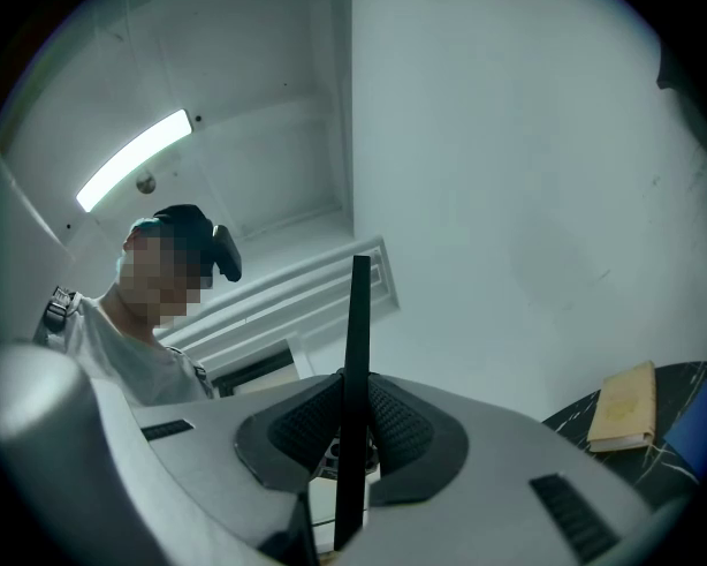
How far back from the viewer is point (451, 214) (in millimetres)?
671

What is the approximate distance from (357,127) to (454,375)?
1.881 meters

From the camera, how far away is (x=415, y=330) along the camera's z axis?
56.20 inches

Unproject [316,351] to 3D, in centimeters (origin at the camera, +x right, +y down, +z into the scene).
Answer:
(-31.4, 56.6, 138.2)

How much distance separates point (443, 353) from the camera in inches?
43.74

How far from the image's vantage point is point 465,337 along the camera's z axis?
85.2 cm

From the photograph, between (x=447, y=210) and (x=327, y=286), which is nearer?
(x=447, y=210)

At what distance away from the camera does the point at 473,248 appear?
0.635m

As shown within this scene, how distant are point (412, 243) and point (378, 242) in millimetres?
378

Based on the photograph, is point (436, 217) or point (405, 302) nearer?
point (436, 217)

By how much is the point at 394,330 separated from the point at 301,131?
222.3 cm

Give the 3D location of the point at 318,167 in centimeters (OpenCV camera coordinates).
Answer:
(-42.6, -138.5, 186.6)

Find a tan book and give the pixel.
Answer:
(624, 409)

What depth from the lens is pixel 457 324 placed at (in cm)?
89.1

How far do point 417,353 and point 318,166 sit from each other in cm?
225.4

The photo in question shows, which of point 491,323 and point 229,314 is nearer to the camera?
point 491,323

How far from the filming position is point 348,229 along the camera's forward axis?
1990 mm

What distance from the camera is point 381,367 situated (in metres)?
1.286
